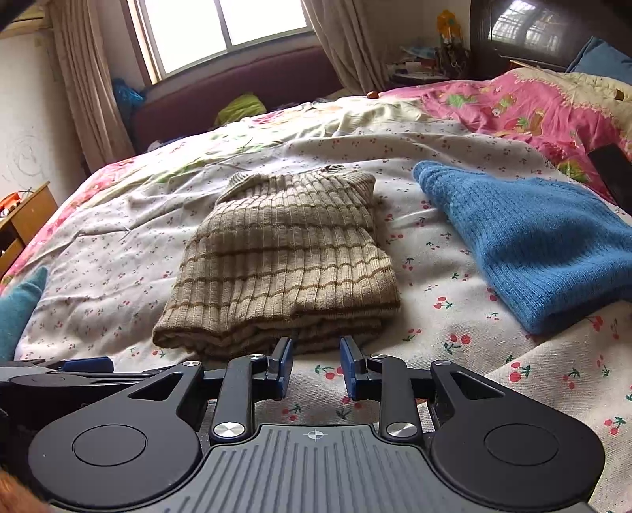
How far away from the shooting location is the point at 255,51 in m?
1.717

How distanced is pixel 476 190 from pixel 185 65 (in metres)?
2.582

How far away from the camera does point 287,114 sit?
93.7 cm

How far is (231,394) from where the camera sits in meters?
0.070

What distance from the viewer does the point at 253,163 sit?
22.19 inches

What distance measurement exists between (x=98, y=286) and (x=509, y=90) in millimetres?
925

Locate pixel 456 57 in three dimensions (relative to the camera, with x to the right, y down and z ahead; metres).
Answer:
(0.655, -1.021, 0.995)

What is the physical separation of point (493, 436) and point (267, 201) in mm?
289

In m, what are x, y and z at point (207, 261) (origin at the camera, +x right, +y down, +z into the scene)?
(-0.098, -0.011, 0.251)

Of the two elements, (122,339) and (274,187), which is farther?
(274,187)

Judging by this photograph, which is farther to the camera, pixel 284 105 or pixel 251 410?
pixel 284 105

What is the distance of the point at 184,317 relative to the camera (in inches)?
8.06

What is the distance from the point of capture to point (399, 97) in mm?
820

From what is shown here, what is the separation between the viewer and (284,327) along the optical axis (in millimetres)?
201

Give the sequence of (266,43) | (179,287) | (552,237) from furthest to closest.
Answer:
(266,43)
(179,287)
(552,237)

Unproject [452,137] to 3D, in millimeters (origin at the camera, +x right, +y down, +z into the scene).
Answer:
(215, -216, 400)

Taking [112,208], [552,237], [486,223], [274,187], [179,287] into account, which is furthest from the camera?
[112,208]

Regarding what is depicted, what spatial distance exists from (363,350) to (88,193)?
1287 millimetres

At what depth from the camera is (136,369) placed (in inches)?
8.79

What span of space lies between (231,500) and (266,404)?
0.449 feet

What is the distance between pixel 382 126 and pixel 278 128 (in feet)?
1.047

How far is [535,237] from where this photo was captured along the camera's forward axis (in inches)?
6.60

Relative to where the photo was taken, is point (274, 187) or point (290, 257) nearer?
point (290, 257)
